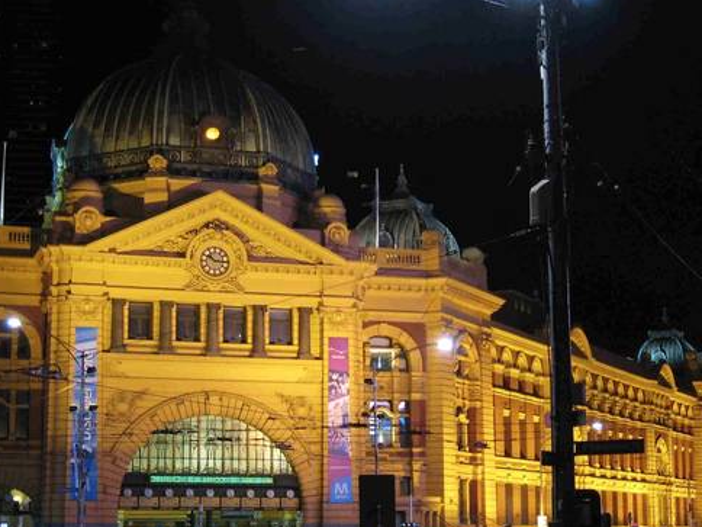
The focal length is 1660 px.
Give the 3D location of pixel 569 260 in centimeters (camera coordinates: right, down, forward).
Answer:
(345, -5, 2624)

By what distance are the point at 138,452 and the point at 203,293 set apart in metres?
8.15

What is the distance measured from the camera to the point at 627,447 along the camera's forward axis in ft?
88.9

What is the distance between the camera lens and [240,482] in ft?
261

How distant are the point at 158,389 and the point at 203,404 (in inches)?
90.7

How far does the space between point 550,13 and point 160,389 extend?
54.9 m

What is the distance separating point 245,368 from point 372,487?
89.1 ft

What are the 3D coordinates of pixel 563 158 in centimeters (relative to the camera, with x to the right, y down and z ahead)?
(337, -166, 2630)

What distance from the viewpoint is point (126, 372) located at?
77.9 meters

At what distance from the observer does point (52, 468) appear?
7719 cm

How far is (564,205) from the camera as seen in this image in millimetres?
26201

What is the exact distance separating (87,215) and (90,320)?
5146mm

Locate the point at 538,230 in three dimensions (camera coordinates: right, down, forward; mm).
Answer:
(3008, -534, 26562)

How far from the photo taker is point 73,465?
2990 inches

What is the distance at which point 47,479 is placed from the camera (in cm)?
7739

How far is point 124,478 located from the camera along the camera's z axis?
78032mm

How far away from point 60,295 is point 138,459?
8740 mm

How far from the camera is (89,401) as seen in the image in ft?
252
